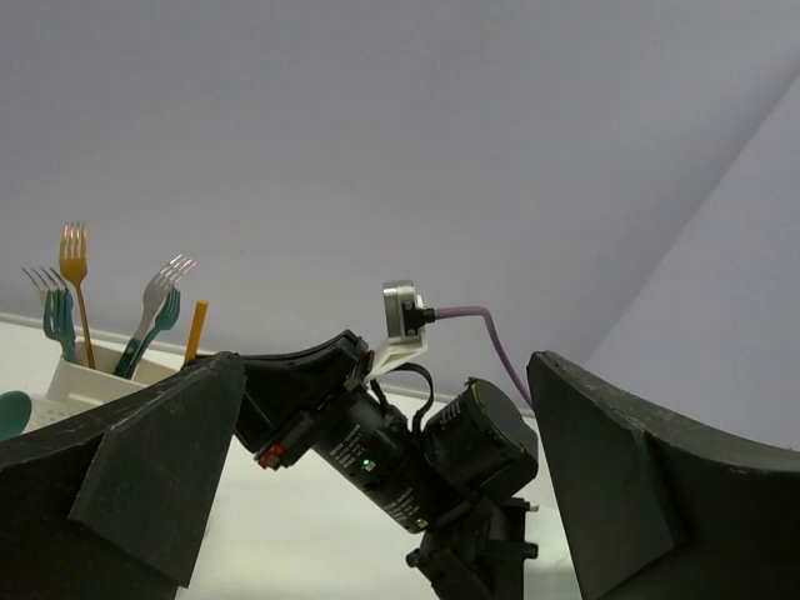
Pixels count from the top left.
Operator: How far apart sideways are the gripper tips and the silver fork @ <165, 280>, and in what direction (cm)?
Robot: About 22.5 cm left, I think.
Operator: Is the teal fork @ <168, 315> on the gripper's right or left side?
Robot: left
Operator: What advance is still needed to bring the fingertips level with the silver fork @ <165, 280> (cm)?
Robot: Roughly 23.8 cm.
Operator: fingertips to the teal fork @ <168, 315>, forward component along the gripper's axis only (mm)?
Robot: The teal fork @ <168, 315>: 221 mm.
